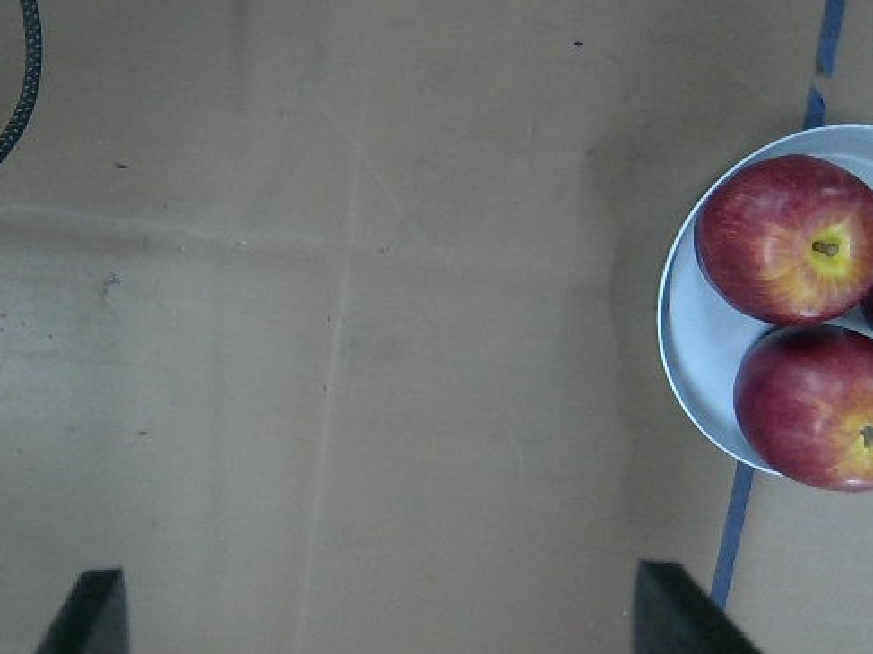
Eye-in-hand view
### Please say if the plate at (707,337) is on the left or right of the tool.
Right

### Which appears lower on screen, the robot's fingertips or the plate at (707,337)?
The robot's fingertips

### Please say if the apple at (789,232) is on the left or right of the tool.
Right

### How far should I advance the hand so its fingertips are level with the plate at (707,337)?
11.1 in

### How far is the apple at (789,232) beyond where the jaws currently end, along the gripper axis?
8.4 in

